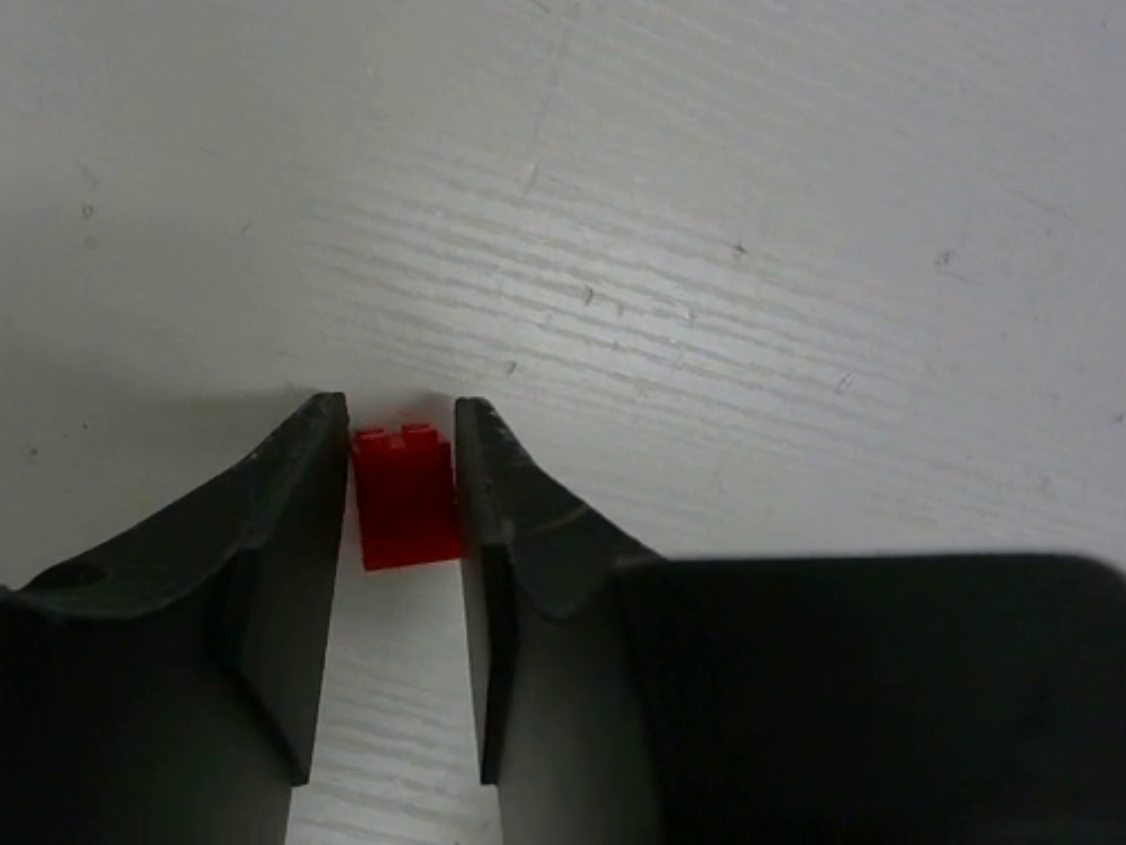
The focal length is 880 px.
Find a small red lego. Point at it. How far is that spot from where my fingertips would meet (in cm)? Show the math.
Where the fingertips would meet: pixel (411, 415), depth: about 14.9 cm
Small red lego: pixel (404, 469), depth: about 14.2 cm
Ahead = object depth - fingertip depth = 14.2 - 14.9 = -0.7 cm
Right of the fingertips: about -0.1 cm
Down from the fingertips: about 0.8 cm
Distance = sqrt(ahead^2 + right^2 + down^2) = sqrt((-0.7)^2 + (-0.1)^2 + 0.8^2) = 1.1 cm
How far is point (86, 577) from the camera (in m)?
0.074
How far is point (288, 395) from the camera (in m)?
0.153
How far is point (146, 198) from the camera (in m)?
0.149
